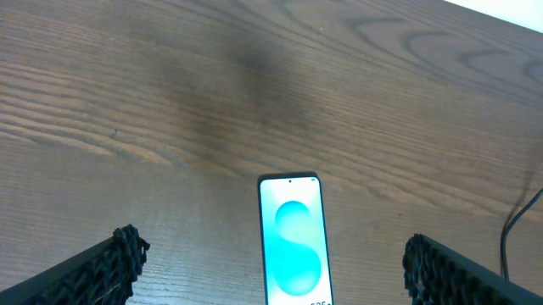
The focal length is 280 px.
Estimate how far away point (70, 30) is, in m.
0.310
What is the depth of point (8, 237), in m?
0.257
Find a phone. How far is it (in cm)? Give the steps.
Pixel: (293, 227)
Endpoints: (262, 242), (325, 237)
Apparent size = √((325 − 262)² + (242 − 237)²) = 63 px
Physical size ≈ 7.4 cm
Depth = focal length × physical size ÷ apparent size = 280 × 7.4 ÷ 63 = 32.9 cm
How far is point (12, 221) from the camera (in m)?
0.260
